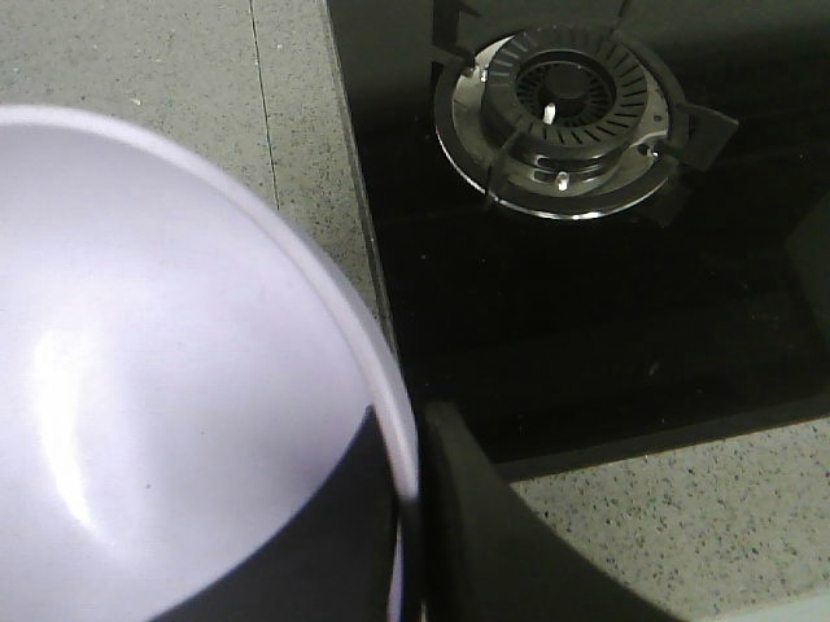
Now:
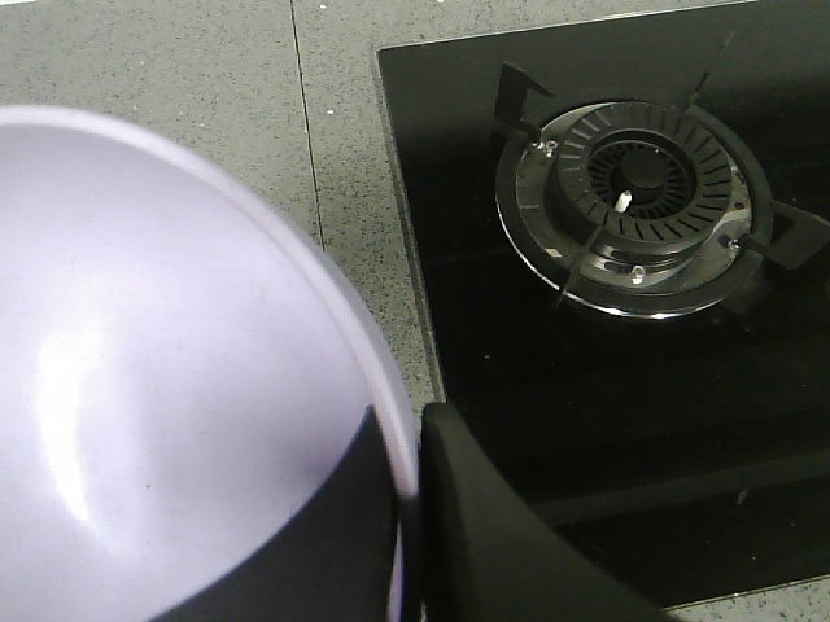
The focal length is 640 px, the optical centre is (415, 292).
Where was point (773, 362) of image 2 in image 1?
[686, 253]
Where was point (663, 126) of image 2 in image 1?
[586, 45]
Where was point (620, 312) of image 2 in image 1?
[547, 215]
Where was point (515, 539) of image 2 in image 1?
on the gripper
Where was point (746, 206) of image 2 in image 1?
[664, 119]
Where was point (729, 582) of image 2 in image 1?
[640, 441]
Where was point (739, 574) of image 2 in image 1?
[649, 434]
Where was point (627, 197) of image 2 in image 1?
[551, 109]
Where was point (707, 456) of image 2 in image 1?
[622, 335]
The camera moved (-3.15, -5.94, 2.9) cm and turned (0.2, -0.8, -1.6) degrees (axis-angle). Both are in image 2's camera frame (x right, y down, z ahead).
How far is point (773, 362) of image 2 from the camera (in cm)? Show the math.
Match in image 1: (686, 253)
Lens distortion: small
Without the rotation = (686, 253) rotated by (-0.2, 0.8, 1.6) degrees = (698, 263)
Disparity in y = 263 - 362 = -99 px
Pixels from centre = 263 - 292 = -29 px
Depth = (focal length * move down - pixels from centre * move ahead) / disparity = (640 * (-5.94) - (-29) * 2.9) / (-99) = (-3801.6 - (-84.1)) / (-99) = -3717.5 / (-99) = 37.6 cm
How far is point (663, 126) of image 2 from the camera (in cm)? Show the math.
Match in image 1: (586, 45)
Lens distortion: small
Without the rotation = (586, 45) rotated by (-0.2, 0.8, 1.6) degrees = (602, 52)
Disparity in y = 52 - 126 = -74 px
Pixels from centre = 52 - 292 = -240 px
Depth = (focal length * move down - pixels from centre * move ahead) / disparity = (640 * (-5.94) - (-240) * 2.9) / (-74) = (-3801.6 - (-696)) / (-74) = -3105.6 / (-74) = 42.0 cm
